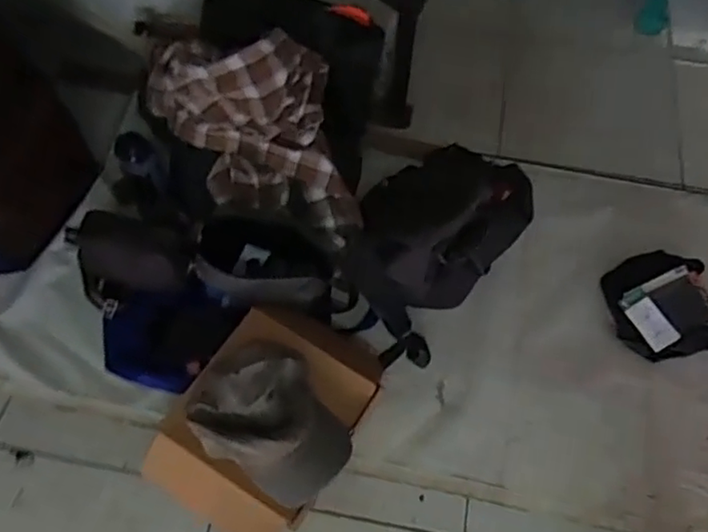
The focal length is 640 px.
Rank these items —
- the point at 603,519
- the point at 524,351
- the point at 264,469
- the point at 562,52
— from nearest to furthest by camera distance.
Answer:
1. the point at 264,469
2. the point at 603,519
3. the point at 524,351
4. the point at 562,52

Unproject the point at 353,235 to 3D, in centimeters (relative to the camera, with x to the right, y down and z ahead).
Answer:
(-0.1, -5.9, 123.6)

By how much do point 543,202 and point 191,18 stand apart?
0.82 metres

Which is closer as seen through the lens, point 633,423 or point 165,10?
point 633,423

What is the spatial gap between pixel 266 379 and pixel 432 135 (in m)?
0.98

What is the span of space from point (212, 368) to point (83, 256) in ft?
1.19

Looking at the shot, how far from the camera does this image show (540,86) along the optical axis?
1.64 meters

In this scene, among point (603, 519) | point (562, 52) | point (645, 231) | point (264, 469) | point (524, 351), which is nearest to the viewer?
point (264, 469)

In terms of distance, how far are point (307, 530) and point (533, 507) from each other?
1.228 ft

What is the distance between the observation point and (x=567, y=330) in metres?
1.24

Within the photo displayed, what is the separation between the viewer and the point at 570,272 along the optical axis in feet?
4.28

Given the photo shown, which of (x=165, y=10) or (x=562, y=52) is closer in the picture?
(x=165, y=10)

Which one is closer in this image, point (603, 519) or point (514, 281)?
point (603, 519)

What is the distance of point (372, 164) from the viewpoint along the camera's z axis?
1.38 meters

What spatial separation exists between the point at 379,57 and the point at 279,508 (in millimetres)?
871

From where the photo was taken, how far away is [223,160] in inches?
47.62

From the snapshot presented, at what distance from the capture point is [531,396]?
45.70 inches

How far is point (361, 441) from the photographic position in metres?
1.09

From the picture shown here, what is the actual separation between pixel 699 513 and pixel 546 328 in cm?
39.4

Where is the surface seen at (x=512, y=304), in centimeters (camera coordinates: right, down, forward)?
(31.1, 7.6, 126.4)

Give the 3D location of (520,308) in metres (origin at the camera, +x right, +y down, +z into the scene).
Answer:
(0.327, 0.084, 1.266)

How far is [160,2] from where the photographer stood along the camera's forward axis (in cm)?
128.4

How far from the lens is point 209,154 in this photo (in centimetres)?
120.9
